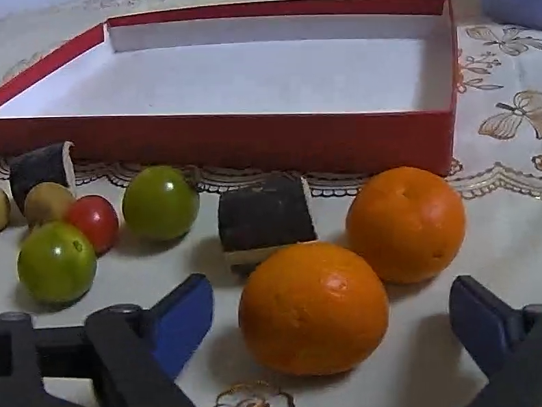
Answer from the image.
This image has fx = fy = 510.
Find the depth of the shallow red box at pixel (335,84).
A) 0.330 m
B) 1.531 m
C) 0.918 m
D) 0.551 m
A

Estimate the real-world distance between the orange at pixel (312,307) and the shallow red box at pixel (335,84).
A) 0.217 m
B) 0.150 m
A

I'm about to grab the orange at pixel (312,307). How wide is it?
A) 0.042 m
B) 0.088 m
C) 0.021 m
A

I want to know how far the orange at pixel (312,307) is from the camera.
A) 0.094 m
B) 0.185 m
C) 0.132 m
C

